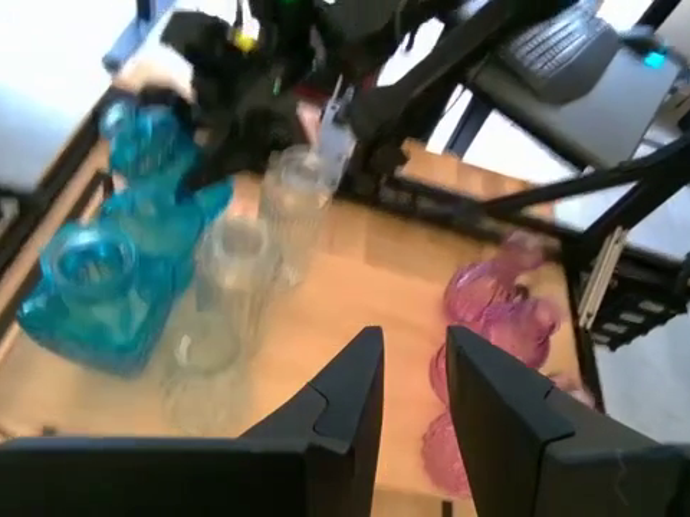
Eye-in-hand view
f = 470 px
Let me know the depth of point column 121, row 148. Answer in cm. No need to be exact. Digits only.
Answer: 35
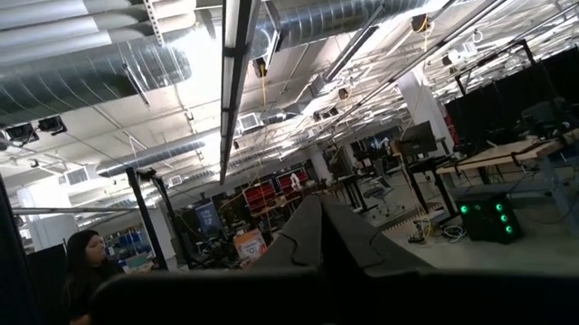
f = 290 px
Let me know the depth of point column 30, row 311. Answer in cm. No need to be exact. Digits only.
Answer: 56
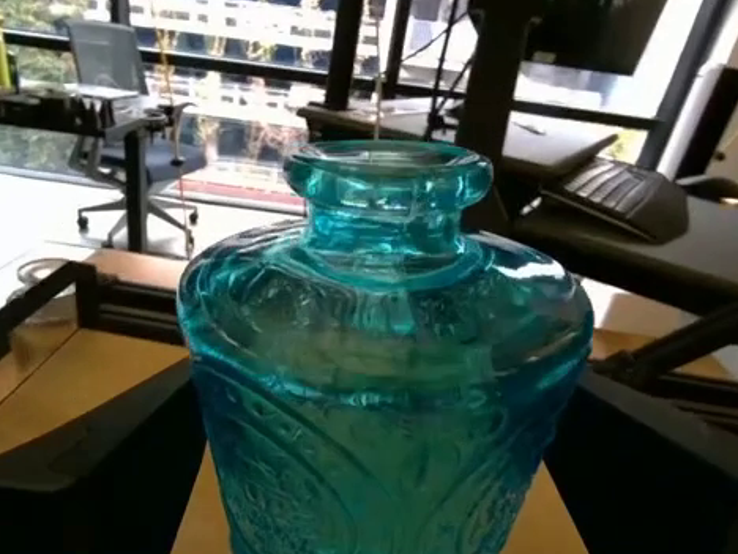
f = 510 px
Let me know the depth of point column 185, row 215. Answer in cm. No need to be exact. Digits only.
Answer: 271
